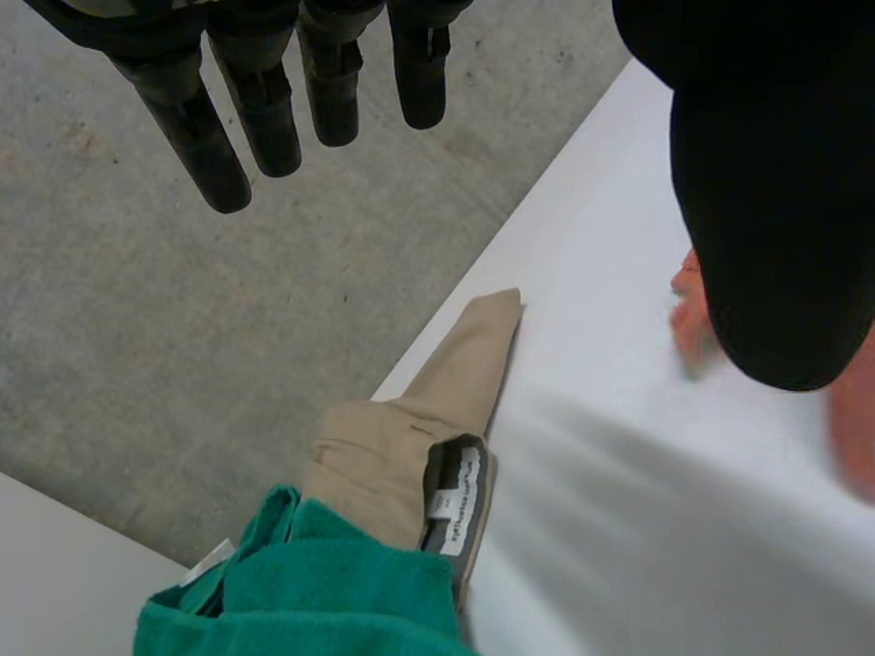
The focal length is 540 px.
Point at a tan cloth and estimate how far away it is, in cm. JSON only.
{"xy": [375, 450], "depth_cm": 38.0}
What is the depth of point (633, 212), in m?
0.426
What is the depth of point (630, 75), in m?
0.672
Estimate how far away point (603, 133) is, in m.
0.611
